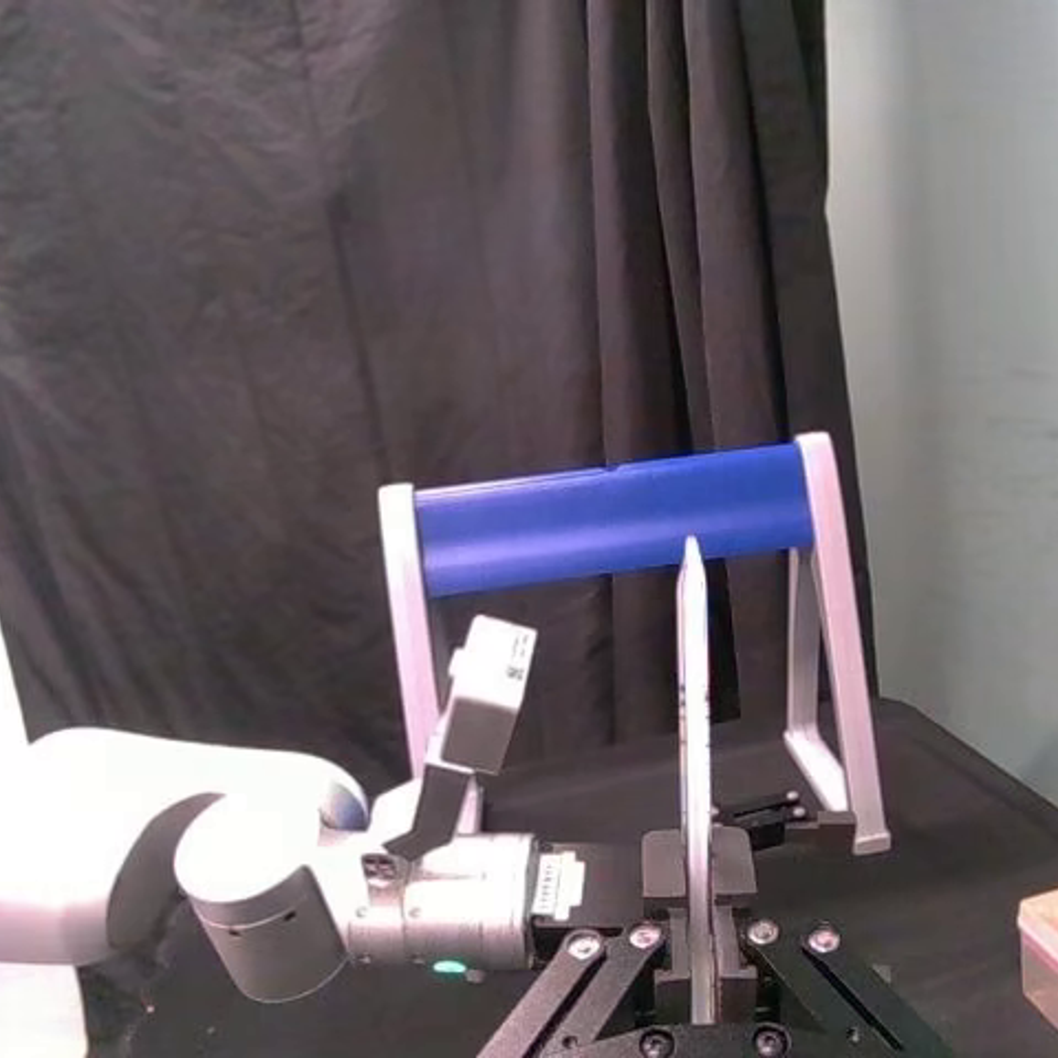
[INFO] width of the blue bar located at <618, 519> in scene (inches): 2.7
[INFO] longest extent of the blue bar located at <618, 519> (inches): 10.0
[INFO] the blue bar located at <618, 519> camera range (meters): 0.570
